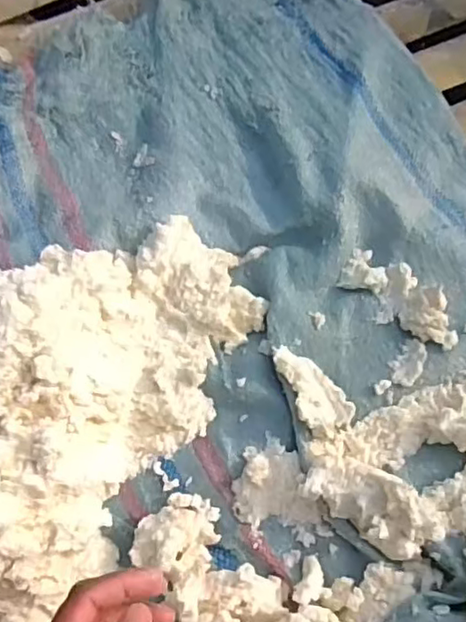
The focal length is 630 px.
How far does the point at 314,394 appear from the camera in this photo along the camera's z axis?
0.492 m

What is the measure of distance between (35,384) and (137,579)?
185mm

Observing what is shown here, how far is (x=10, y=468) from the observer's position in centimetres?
45.2

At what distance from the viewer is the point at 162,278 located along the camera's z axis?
0.543 m

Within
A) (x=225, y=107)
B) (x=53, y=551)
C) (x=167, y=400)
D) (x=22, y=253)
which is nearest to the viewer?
(x=53, y=551)

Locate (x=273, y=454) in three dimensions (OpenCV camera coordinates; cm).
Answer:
(3.3, 11.6, 49.4)

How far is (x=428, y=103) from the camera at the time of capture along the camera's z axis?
0.612 metres

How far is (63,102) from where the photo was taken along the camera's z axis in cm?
64.3

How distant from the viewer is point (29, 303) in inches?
18.74

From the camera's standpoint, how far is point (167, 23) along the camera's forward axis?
661mm

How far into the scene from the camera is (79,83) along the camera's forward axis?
64.7 cm

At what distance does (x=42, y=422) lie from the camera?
47.1 cm

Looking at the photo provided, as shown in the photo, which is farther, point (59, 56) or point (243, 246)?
point (59, 56)

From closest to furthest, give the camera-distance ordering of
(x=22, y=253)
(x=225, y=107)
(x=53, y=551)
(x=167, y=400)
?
(x=53, y=551), (x=167, y=400), (x=22, y=253), (x=225, y=107)

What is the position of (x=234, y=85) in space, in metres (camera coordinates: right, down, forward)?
(0.003, -0.208, 0.639)

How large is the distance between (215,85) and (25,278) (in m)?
0.279

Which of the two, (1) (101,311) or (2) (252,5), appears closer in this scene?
(1) (101,311)

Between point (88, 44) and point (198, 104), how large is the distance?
0.395ft

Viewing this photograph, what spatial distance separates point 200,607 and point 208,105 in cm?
45.1

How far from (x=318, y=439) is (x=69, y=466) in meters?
0.191

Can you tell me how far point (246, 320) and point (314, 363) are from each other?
6.9cm

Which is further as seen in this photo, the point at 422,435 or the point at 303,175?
the point at 303,175

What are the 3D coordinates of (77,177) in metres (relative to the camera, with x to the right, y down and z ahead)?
(-0.144, -0.119, 0.620)
